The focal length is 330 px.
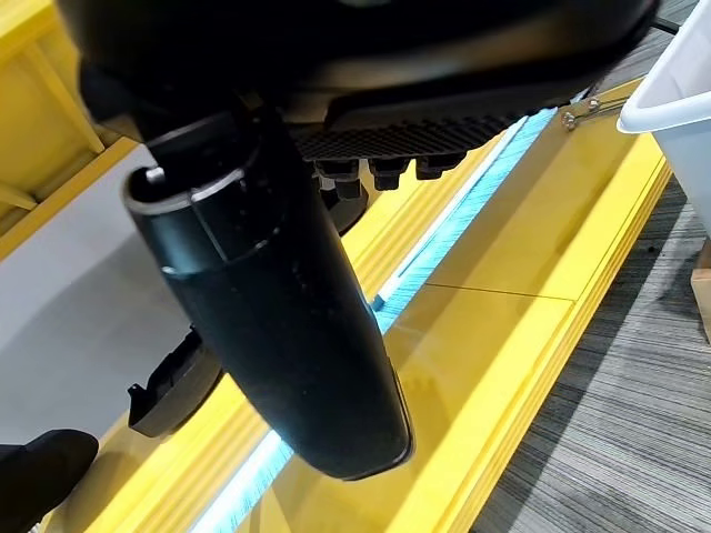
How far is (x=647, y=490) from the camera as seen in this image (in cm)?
45.8

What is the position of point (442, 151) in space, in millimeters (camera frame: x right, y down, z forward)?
(20, -29, 77)

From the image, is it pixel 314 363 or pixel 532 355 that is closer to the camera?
pixel 314 363

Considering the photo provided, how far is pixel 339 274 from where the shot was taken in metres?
0.068

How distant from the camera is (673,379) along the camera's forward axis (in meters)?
0.525

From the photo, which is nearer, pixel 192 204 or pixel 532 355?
pixel 192 204

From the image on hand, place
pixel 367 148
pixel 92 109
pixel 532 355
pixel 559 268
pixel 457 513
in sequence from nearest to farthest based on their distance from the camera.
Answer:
pixel 92 109
pixel 367 148
pixel 457 513
pixel 532 355
pixel 559 268

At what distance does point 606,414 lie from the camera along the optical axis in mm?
557

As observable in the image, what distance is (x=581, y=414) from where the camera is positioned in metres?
0.583

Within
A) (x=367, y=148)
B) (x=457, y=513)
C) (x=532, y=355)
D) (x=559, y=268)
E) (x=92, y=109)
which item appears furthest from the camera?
(x=559, y=268)

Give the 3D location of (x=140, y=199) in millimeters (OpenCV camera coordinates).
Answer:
(-34, -12, 53)

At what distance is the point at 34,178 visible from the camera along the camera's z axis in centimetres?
51.1

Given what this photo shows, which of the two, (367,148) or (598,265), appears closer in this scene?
(367,148)

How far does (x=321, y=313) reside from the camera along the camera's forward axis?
0.064m

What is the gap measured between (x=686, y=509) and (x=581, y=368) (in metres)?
0.256

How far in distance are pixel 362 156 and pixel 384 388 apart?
56 millimetres

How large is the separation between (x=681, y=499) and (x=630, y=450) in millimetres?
83

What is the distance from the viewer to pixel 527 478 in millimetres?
572

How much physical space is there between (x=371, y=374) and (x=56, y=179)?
71.0 cm

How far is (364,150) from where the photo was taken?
0.253 feet

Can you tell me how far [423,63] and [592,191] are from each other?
75.9 cm

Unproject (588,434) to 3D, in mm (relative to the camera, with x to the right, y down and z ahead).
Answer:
(388, 262, 555)

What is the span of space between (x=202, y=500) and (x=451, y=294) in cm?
55.5
